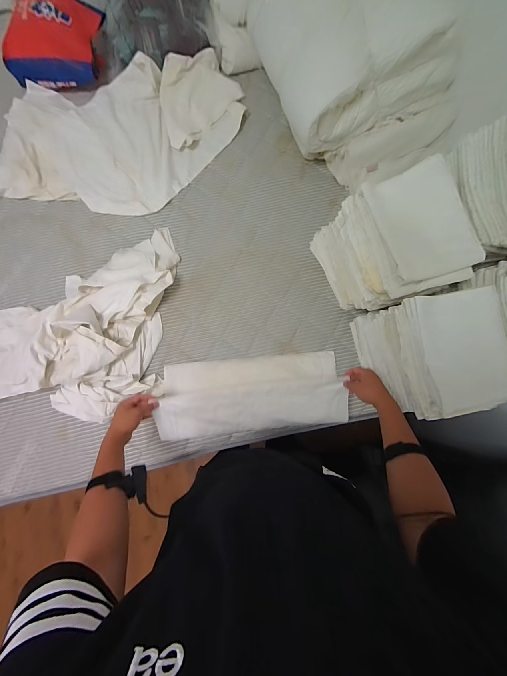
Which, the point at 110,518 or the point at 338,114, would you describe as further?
the point at 338,114

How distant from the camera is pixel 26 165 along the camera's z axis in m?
0.946

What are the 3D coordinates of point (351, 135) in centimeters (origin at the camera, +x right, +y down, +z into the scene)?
(31.5, -65.1, 86.9)

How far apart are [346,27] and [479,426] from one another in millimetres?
1335

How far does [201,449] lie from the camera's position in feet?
2.666

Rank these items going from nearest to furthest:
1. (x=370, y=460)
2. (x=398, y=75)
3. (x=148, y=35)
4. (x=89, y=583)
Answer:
(x=89, y=583) < (x=370, y=460) < (x=398, y=75) < (x=148, y=35)

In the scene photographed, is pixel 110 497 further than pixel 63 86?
No

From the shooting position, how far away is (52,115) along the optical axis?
0.983 meters

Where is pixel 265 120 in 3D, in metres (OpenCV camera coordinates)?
(0.045, -0.809, 1.007)

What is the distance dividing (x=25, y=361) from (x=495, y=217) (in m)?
1.222

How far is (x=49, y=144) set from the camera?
973 millimetres

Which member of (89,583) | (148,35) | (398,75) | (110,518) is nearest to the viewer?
(89,583)

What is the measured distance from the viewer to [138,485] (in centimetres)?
54.8

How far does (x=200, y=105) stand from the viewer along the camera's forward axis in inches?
39.84

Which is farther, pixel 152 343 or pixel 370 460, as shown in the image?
pixel 152 343

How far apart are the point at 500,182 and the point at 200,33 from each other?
109.2cm

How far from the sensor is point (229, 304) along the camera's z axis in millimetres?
926

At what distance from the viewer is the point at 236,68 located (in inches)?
40.09

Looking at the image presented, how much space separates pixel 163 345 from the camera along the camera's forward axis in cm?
86.7

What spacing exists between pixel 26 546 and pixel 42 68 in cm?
201.2

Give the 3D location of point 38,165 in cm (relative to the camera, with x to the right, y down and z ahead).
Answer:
(-75.7, -60.7, 95.5)

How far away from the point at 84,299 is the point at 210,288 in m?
0.382

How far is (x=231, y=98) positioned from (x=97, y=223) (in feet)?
2.235
